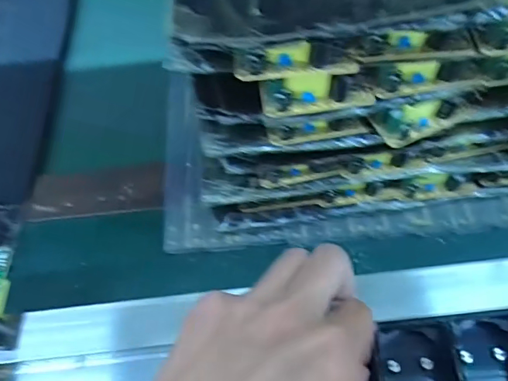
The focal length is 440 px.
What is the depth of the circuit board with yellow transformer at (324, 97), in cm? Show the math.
Edge pixels: (260, 102), (368, 87)
Real span ≈ 6.3 cm
Span in the image = √((368 − 260)² + (102 − 87)²) = 109 px
Depth = focal length × real span ÷ span in the image = 440 × 6.3 ÷ 109 = 25.4 cm
